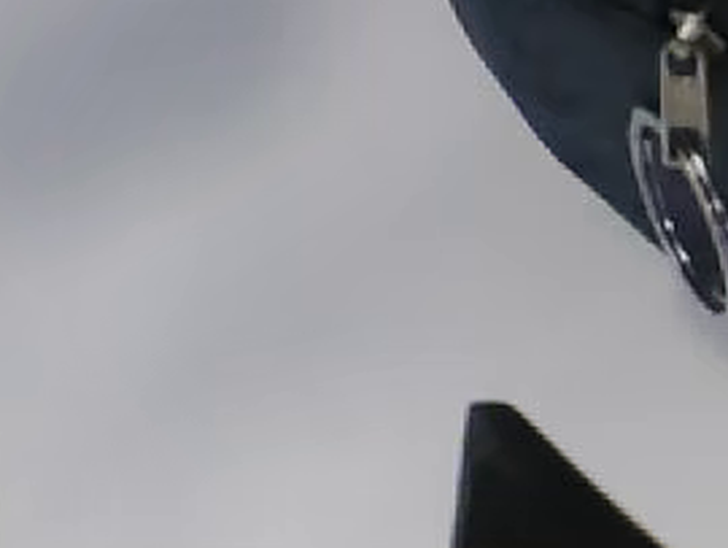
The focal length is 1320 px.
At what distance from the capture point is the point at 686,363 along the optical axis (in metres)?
0.235

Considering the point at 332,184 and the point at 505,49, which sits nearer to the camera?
the point at 505,49

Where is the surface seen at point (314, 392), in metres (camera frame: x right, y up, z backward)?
(-0.010, -0.022, -0.252)

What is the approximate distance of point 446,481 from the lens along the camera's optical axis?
23.9 centimetres

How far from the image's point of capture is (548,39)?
0.171m

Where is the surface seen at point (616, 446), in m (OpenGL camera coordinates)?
(0.042, -0.029, -0.233)

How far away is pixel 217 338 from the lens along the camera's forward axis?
261 mm

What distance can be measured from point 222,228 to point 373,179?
3.3 cm

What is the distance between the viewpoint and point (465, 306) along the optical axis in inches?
9.82

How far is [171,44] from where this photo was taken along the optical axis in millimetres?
289

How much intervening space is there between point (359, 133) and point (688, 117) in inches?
4.61

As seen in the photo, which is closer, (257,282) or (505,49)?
(505,49)

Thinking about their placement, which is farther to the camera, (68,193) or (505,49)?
(68,193)

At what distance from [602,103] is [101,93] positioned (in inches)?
5.65

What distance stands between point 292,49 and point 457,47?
0.116 feet

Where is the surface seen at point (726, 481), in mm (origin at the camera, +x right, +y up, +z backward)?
(59, -34, -227)

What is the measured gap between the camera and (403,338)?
25.1cm

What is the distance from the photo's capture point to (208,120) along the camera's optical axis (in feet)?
0.917

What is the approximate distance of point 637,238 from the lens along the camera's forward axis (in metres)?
0.245

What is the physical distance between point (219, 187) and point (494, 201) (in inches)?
2.26

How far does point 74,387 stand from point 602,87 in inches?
5.41
